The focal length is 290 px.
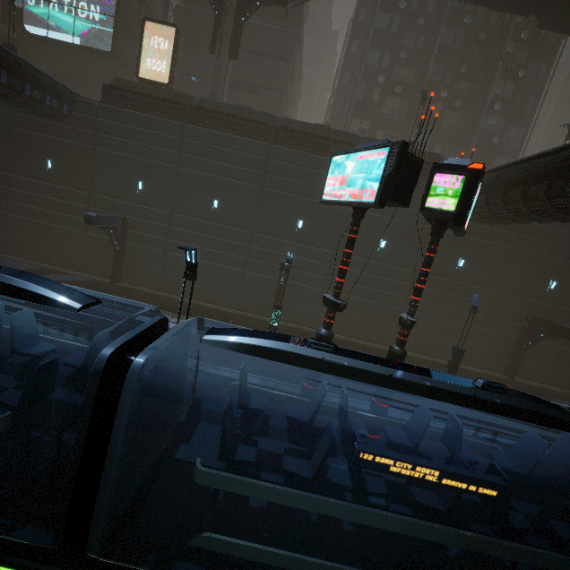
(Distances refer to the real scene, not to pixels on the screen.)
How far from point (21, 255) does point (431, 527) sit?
29.0m

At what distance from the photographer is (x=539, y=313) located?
2056 cm

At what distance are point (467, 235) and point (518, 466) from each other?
18130mm

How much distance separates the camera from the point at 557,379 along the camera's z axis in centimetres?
2159

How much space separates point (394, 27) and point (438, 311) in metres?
26.1

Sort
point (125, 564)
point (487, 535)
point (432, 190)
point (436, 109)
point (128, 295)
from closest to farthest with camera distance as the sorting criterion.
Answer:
point (125, 564), point (487, 535), point (432, 190), point (128, 295), point (436, 109)

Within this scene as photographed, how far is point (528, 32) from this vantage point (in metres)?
25.7

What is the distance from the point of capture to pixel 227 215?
20.5m

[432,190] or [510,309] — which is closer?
[432,190]

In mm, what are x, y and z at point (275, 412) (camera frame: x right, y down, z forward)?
(-354, 4867, 10905)

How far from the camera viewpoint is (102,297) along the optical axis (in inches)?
704

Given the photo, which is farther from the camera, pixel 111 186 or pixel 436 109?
pixel 436 109

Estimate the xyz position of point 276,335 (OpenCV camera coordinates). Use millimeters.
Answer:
(-135, 815, 4607)

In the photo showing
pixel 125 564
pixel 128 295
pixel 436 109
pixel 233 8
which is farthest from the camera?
pixel 436 109

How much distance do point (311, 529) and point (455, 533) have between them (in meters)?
2.88

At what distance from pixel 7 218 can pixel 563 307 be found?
1605 inches

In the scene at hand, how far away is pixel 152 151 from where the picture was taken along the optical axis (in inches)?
778

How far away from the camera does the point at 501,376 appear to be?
2099 cm

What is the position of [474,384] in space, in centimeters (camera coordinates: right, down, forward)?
(298, 157, 450)

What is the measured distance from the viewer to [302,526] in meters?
4.51

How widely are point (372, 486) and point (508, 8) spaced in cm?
3304

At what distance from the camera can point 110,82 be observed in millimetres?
19693
